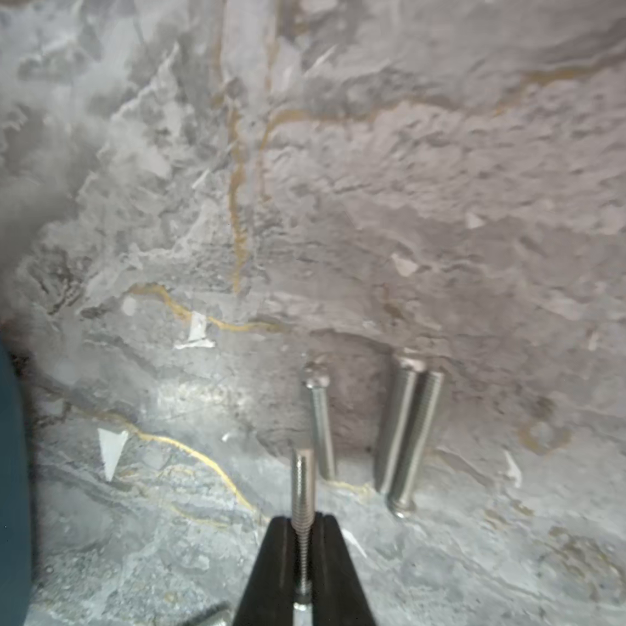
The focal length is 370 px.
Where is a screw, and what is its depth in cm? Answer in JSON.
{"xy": [398, 501], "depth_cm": 10.8}
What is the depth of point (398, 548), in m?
0.121
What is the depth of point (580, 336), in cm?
9.9
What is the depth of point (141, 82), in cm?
8.8
